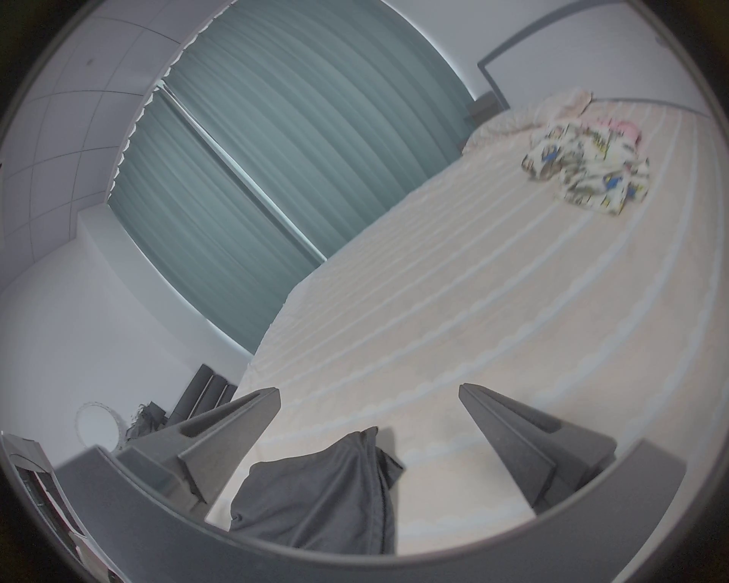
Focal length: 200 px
does the camera sit more than 0.1 meters from the surface at (524, 309) -> yes
Depth estimate for the surface at (300, 289), please. Roughly is fine. Use a full sentence. -> In camera coordinates, the surface at (300, 289) has a depth of 1.2 meters.
Tell me the distance from the viewpoint to the surface at (233, 295). Roughly is fine. Use a full sentence. -> The z-distance from the camera to the surface at (233, 295) is 1.8 meters.
Who's farther from the camera here, the surface at (228, 264) or the surface at (320, 444)? Use a full sentence. -> Of the surface at (228, 264) and the surface at (320, 444), the one farther from the camera is the surface at (228, 264).
Estimate how far from the lens the surface at (273, 255) is. Roughly is fine. Use a full sentence. -> By my estimate, the surface at (273, 255) is 1.6 meters from the camera.
Guess how far the surface at (303, 348) is from the lens. Roughly is fine. Use a full sentence. -> Seen from the camera, the surface at (303, 348) lies at a depth of 0.6 meters.
Estimate, in the real 3D scene, the distance from the surface at (300, 289) to the surface at (273, 255). Roughly is fine. Use a full sentence. -> The estimated distance from the surface at (273, 255) to the surface at (300, 289) is 0.6 meters.
